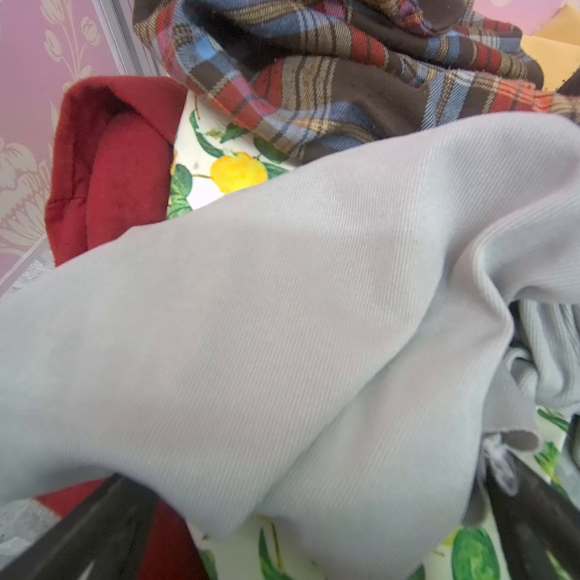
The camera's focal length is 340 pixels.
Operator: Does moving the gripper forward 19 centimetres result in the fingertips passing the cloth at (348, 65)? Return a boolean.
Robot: True
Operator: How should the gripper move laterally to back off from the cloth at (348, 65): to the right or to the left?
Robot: Left
